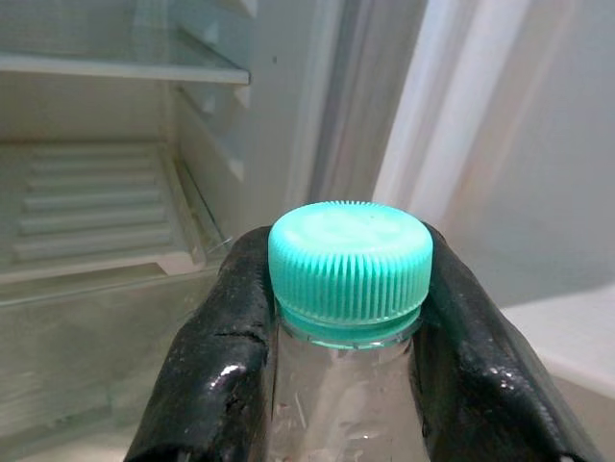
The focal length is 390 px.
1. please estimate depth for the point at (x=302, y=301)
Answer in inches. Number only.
2.6
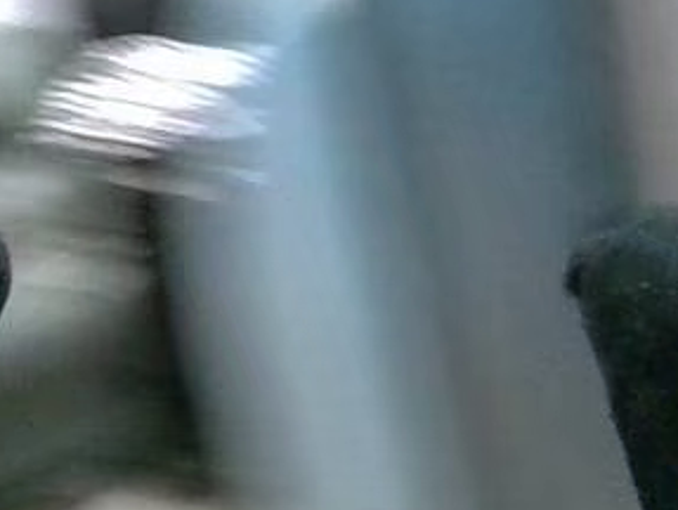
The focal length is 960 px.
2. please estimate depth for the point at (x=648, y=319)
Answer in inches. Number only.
3.4
